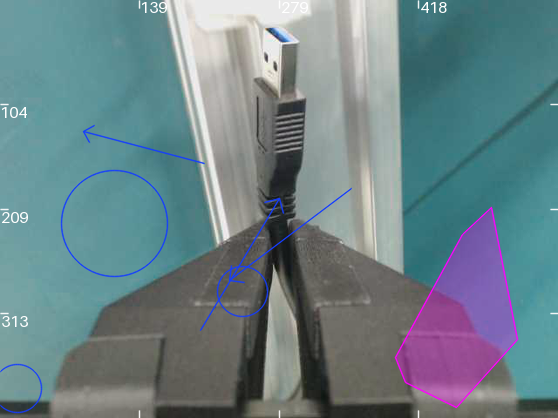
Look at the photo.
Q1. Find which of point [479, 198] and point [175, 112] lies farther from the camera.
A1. Point [479, 198].

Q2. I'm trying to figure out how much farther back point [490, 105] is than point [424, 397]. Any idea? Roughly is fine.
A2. 6 inches.

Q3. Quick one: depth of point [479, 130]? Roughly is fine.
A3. 8 inches.

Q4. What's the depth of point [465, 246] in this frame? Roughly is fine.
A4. 9 inches.

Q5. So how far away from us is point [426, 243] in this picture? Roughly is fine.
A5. 9 inches.

